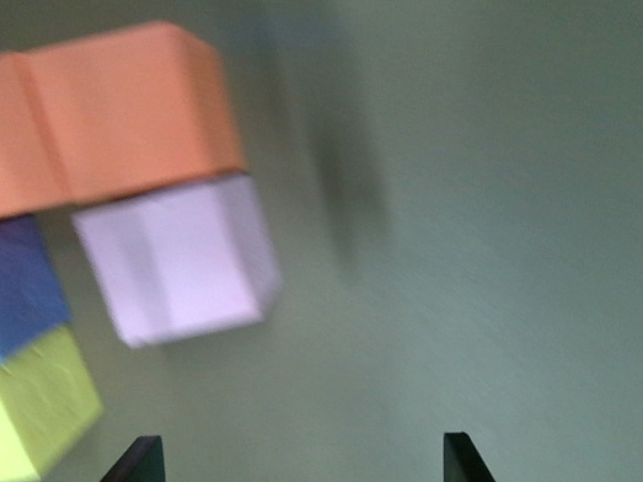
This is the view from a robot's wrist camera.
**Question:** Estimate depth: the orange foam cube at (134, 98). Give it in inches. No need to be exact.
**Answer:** Approx. 7 inches.

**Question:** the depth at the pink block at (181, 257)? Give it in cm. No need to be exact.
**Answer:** Approx. 21 centimetres.

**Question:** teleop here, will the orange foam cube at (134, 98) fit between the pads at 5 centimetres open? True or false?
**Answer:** False.

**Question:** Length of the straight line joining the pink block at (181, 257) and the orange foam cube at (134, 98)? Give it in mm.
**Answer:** Approx. 67 millimetres.

